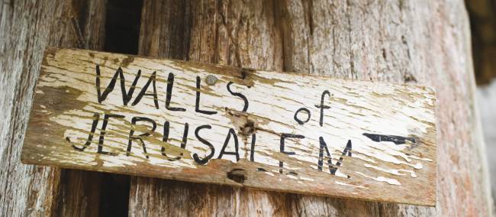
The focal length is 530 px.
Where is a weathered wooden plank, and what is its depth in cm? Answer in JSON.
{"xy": [233, 131], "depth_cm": 58.1}
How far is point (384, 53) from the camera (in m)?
0.663
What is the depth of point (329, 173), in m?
0.581
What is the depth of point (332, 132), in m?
0.589
